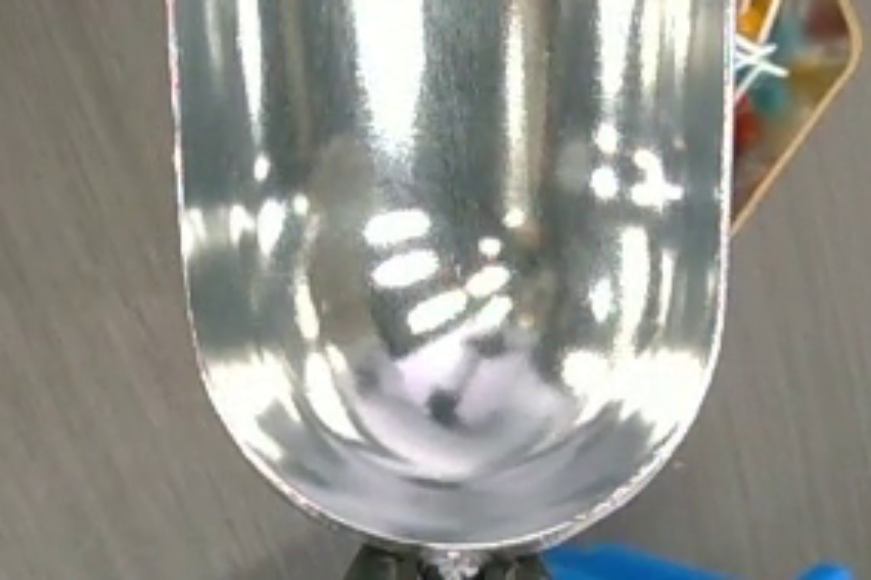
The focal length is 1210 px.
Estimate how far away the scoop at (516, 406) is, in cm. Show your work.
True size ≈ 5.1 cm
Endpoints: (216, 406), (697, 406)
Apparent size = 697 - 216 = 481 px
Depth = focal length · true size / apparent size = 1210 · 5.1 / 481 = 12.8 cm
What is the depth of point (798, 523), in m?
0.507
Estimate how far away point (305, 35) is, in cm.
11.9
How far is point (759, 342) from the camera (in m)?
0.477
